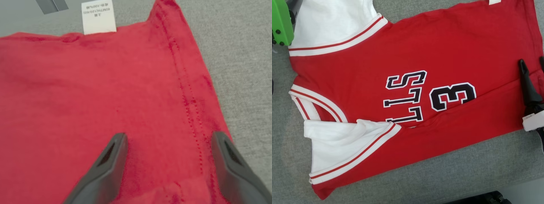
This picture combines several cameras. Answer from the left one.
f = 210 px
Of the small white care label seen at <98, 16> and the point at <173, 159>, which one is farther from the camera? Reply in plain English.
Seen from the camera, of the point at <173, 159> and the small white care label seen at <98, 16> the further one is the small white care label seen at <98, 16>.
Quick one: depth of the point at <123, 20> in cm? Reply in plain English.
The point at <123, 20> lies at roughly 21.2 centimeters from the camera.
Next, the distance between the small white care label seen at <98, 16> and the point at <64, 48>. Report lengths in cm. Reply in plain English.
The distance separating the small white care label seen at <98, 16> and the point at <64, 48> is roughly 3.9 centimeters.
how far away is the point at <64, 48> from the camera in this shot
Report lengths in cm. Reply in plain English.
The z-distance from the camera to the point at <64, 48> is 17.9 centimeters.
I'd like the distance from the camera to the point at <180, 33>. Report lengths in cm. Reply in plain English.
Looking through the camera, the point at <180, 33> is about 15.5 centimeters away.
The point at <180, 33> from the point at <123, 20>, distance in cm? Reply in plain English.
The direct distance between the point at <180, 33> and the point at <123, 20> works out to 7.8 centimeters.
